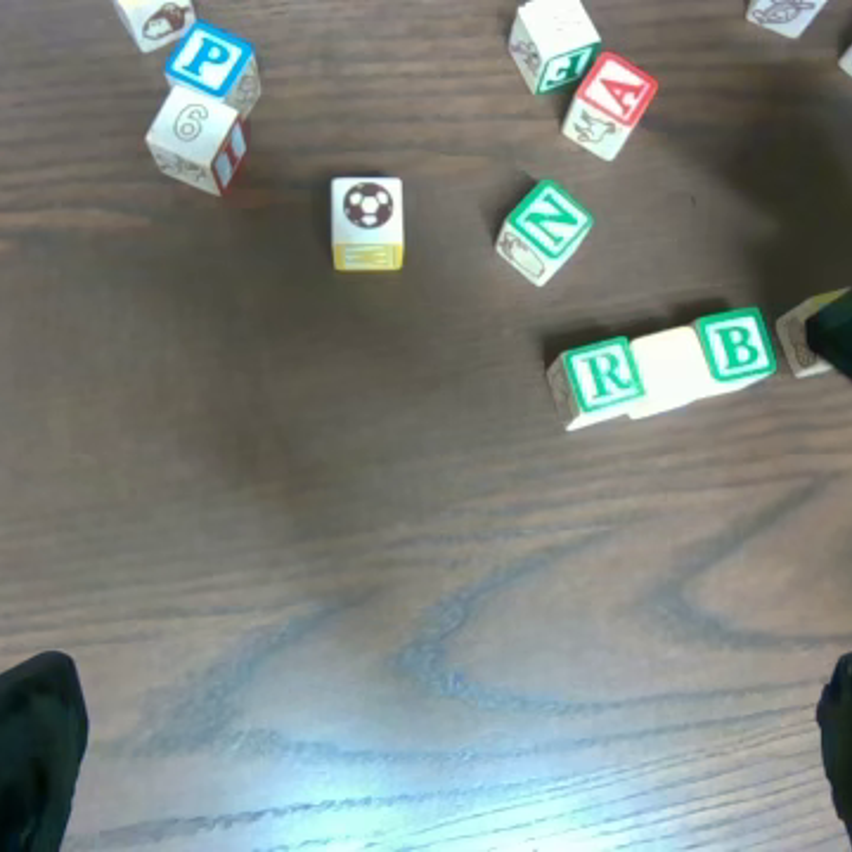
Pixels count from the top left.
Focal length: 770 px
- gripper aperture needed for the ball block at (195, 138), in centimetres? Tell me briefly.
- 3.9 cm
- From the camera, how far is the ball block at (195, 138), in centimetres? Tell me briefly.
- Roughly 32.3 cm from the viewpoint.
- What's the camera's distance to the blue-faced cube at (211, 67), in centimetres? Tell me briefly.
- Estimated at 32.9 cm.
